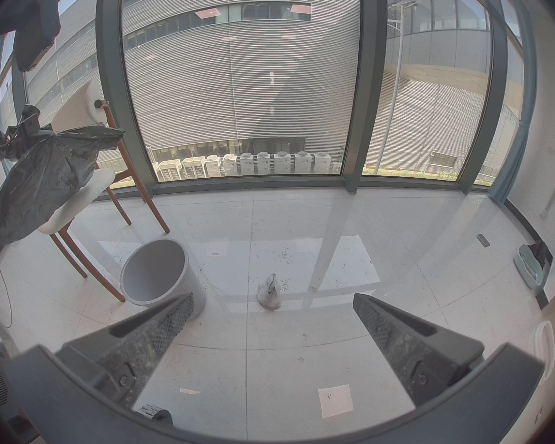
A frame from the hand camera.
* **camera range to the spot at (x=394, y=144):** 104.9 centimeters
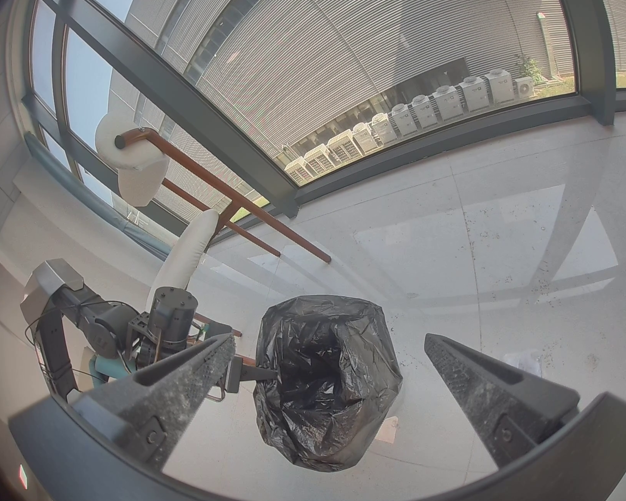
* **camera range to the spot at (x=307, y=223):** 96.8 centimeters
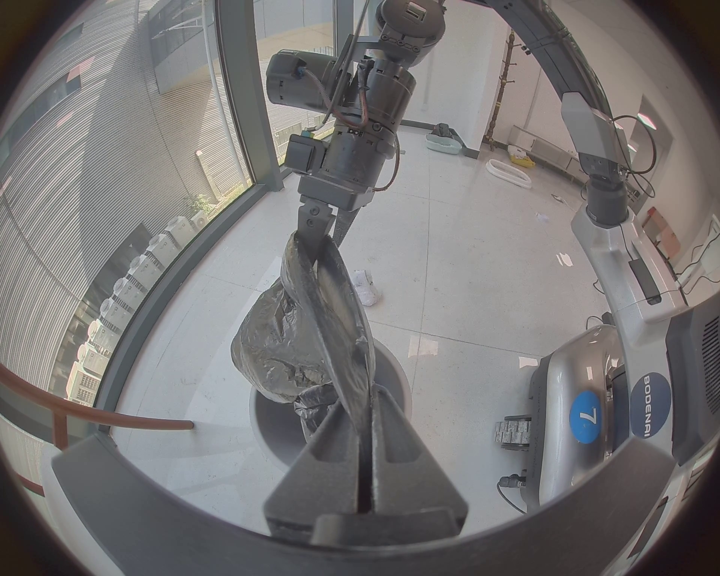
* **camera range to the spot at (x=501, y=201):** 107.4 centimeters
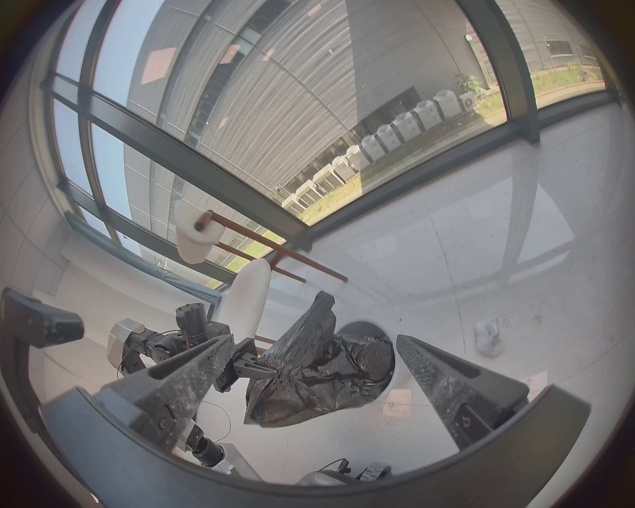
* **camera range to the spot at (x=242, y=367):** 23.1 centimeters
